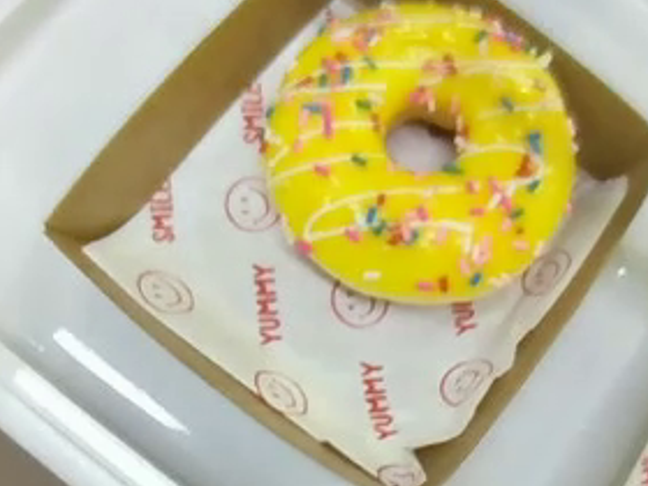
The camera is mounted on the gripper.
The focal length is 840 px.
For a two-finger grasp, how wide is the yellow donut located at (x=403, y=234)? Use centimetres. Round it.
9 centimetres
